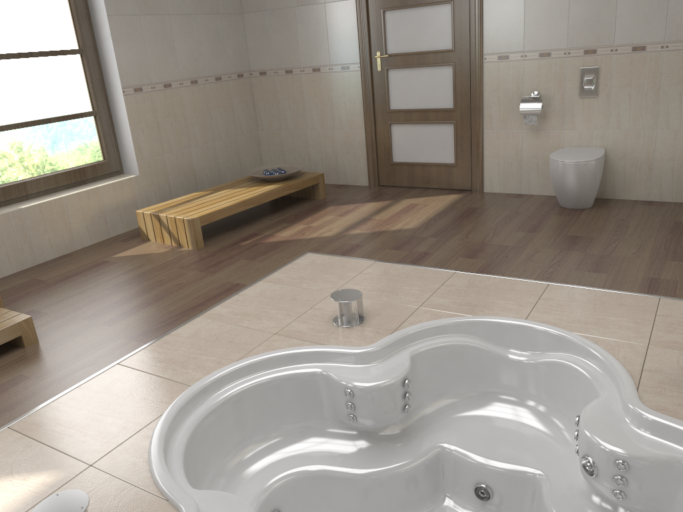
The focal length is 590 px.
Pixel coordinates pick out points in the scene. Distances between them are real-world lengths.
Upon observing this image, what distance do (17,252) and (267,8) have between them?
9.85 ft

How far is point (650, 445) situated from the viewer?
1.89 metres

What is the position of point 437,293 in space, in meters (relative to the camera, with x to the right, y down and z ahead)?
(0.49, 0.19, 3.01)

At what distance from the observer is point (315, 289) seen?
3201 mm

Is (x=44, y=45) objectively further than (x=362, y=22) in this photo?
No

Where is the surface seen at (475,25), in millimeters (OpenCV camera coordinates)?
(1003, -1720, 4416)

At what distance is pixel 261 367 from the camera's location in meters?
2.51

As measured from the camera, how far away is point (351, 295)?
2755 mm

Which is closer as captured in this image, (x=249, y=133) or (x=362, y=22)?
(x=362, y=22)

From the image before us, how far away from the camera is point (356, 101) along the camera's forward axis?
5.16 metres

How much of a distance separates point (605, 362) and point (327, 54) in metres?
3.79

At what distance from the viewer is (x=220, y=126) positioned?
5.38 meters

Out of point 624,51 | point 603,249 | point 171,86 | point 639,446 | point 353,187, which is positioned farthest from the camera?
point 353,187

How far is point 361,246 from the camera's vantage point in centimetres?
381

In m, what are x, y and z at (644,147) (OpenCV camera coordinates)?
(2.11, -0.75, 4.11)

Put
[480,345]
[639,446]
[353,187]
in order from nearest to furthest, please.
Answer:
[639,446], [480,345], [353,187]

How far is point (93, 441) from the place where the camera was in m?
2.08

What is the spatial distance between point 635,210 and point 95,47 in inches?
160

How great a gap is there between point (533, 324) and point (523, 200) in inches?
83.8

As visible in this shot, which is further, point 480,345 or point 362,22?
point 362,22

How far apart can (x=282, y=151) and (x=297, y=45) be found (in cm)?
100

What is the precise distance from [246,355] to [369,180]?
3054mm

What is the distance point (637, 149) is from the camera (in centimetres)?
414
